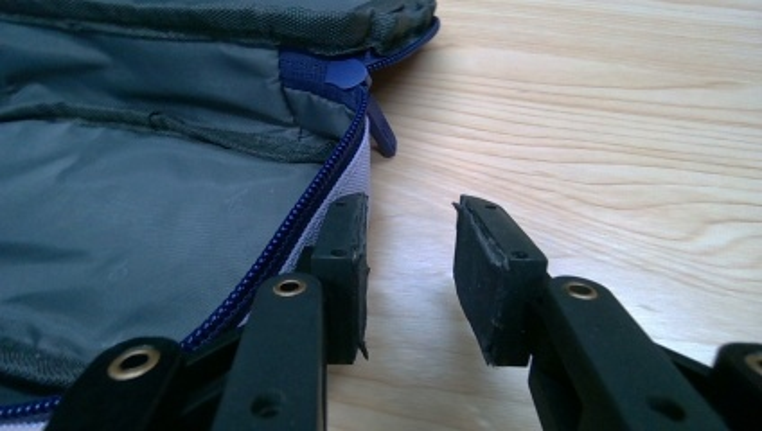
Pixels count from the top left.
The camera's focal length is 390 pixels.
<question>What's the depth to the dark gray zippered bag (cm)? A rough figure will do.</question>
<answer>Roughly 15 cm</answer>
